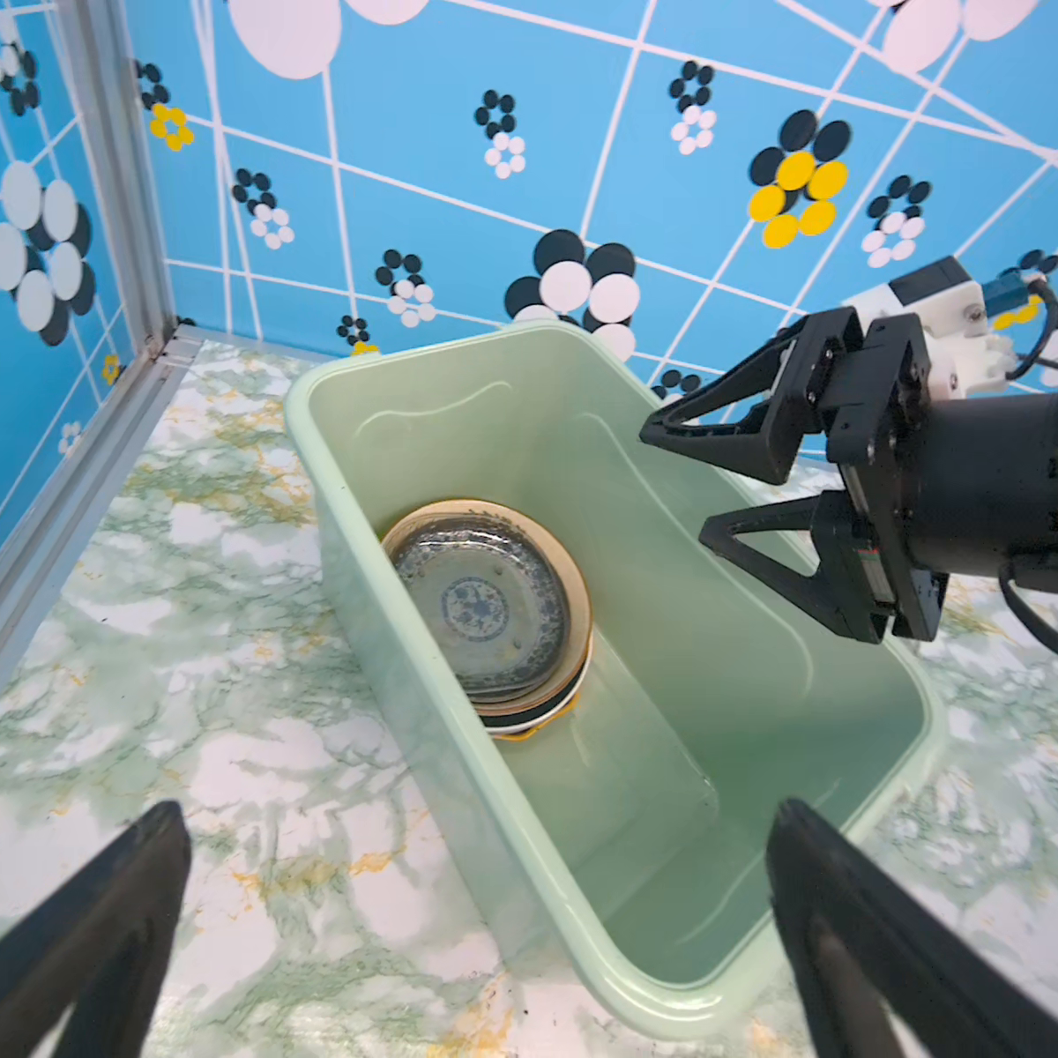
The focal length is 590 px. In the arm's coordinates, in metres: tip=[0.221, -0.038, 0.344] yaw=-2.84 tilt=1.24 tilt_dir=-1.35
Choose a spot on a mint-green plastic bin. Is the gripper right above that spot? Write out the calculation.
Mint-green plastic bin: at (606, 821)
Where the gripper would land: (331, 1021)
Gap right in the picture ~ 0.182 m
Gap up in the picture ~ 0.107 m
Picture right, in the arm's axes = (cos(yaw), sin(yaw)) = (cos(-2.84), sin(-2.84)) = (-0.955, -0.297)
Picture up, in the arm's axes = (-sin(yaw), cos(yaw)) = (0.297, -0.955)
Move = gap right * picture right + gap up * picture up = 0.182 * (-0.955, -0.297) + 0.107 * (0.297, -0.955) = (-0.142, -0.156) m
Goal = tip + move = (0.221, -0.038) + (-0.142, -0.156) = (0.079, -0.194) m
Length of the move = sqrt((-0.142)**2 + (-0.156)**2) = 0.211 m
Lined up (within 0.02 m)? 0.211 >= 0.02, so no
